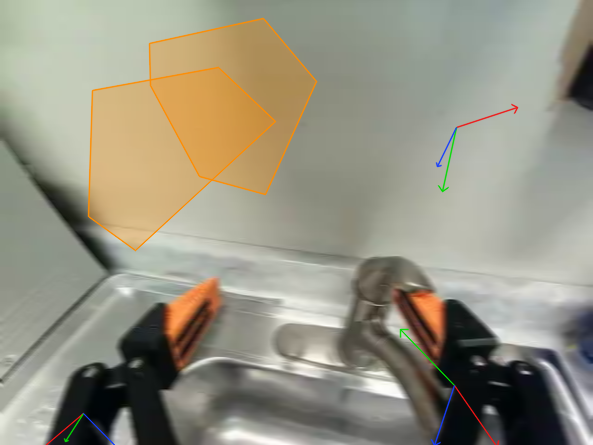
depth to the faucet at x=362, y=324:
25.4 cm
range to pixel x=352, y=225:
33.0 cm
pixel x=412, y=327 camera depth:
15.2 cm
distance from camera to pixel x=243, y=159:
29.4 cm
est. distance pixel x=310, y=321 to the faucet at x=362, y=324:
14.8 cm
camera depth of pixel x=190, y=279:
43.4 cm
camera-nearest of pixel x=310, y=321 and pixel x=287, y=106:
pixel x=287, y=106
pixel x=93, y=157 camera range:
33.5 cm
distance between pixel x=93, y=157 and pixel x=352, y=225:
41.4 cm
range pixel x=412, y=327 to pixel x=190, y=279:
41.3 cm
